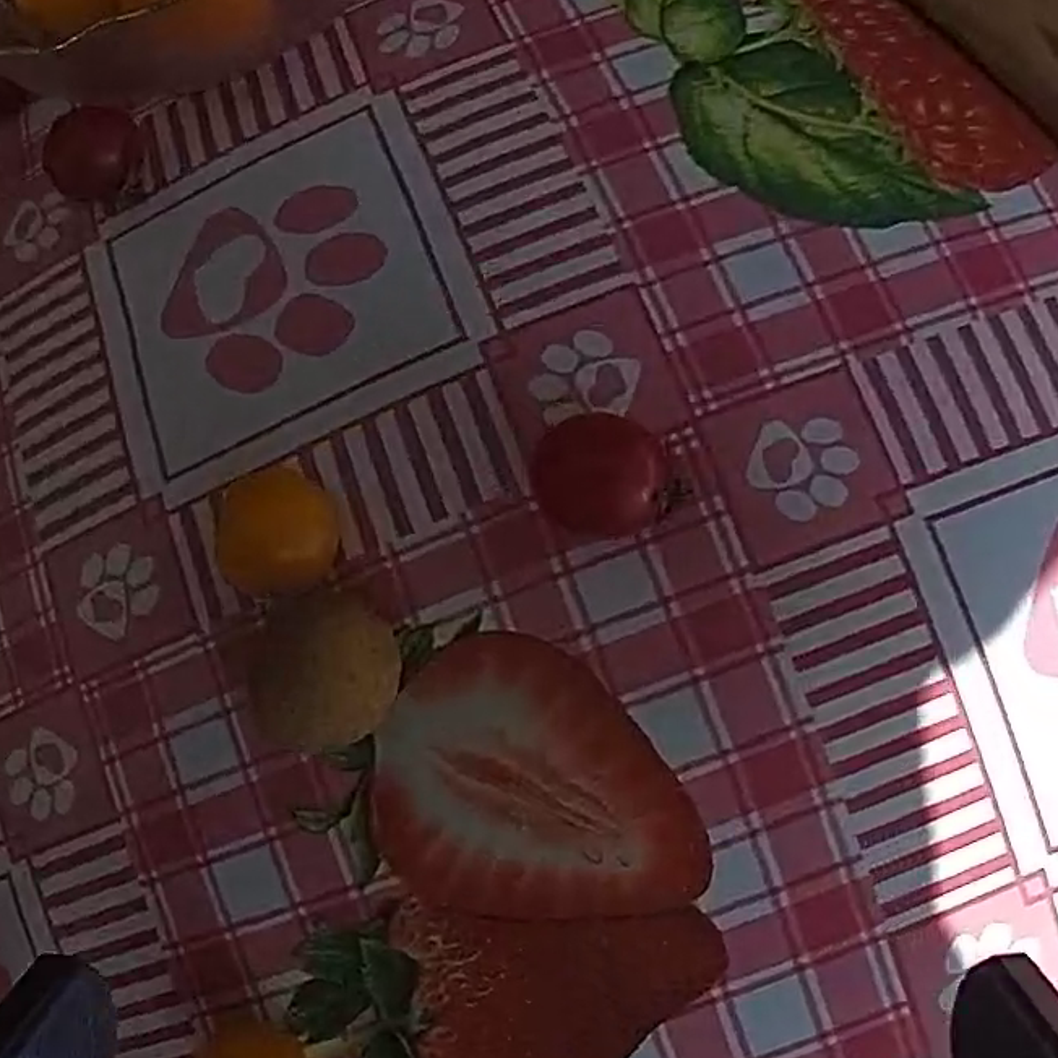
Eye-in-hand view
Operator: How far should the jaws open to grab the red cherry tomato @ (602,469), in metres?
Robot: 0.023 metres
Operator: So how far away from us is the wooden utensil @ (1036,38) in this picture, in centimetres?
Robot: 15.2 centimetres
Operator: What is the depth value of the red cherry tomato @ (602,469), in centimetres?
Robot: 15.6 centimetres
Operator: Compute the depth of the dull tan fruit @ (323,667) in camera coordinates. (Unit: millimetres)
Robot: 157 millimetres
